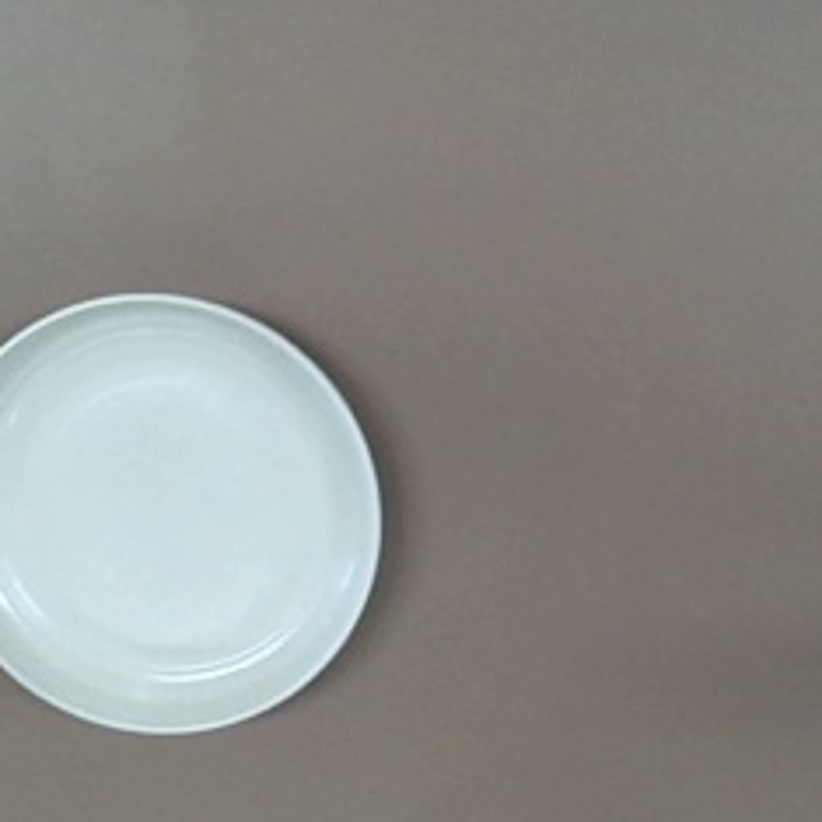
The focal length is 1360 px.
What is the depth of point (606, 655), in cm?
62.3
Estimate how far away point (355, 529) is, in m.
0.60
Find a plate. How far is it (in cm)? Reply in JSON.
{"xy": [152, 484], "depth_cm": 61.1}
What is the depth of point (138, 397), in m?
0.60
